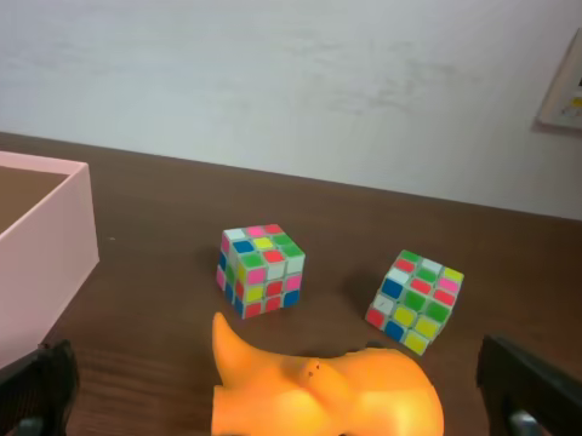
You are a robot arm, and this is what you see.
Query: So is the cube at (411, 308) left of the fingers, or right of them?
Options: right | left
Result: right
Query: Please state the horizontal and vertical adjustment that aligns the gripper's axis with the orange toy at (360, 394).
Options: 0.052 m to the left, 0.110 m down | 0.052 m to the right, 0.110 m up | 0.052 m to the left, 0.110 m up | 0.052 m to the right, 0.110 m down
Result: 0.052 m to the right, 0.110 m down
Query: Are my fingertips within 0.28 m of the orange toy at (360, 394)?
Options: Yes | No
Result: Yes
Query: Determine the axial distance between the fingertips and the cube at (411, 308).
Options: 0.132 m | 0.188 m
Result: 0.188 m
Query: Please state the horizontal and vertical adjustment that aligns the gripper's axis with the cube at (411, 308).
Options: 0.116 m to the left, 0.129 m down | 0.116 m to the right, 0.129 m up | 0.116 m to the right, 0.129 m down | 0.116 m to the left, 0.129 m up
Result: 0.116 m to the right, 0.129 m down
